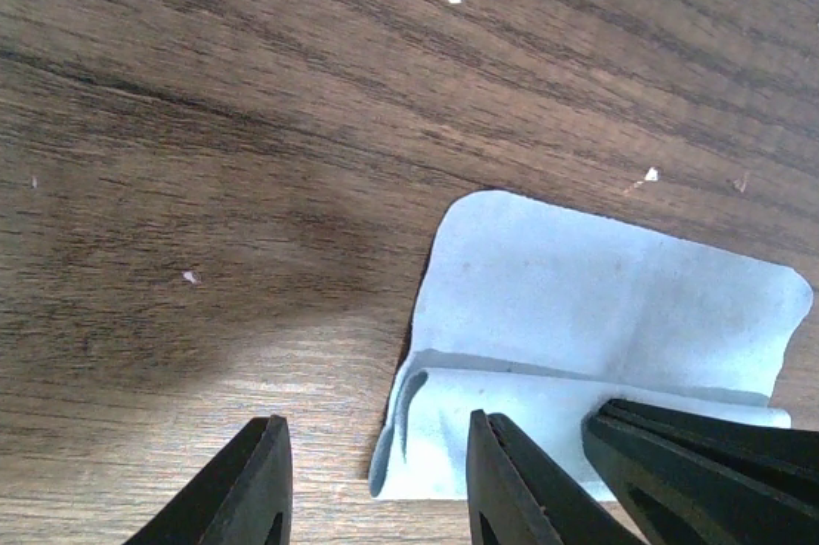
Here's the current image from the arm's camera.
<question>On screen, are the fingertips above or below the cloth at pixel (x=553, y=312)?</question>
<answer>The fingertips appear below the cloth at pixel (x=553, y=312) in the photo.</answer>
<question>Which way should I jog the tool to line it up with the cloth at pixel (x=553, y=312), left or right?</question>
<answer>From what I can see, right.</answer>
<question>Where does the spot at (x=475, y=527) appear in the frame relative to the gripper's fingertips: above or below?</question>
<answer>The spot at (x=475, y=527) appears below the gripper's fingertips in the frame.</answer>
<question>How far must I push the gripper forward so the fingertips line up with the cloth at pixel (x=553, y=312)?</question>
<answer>About 47 millimeters.</answer>
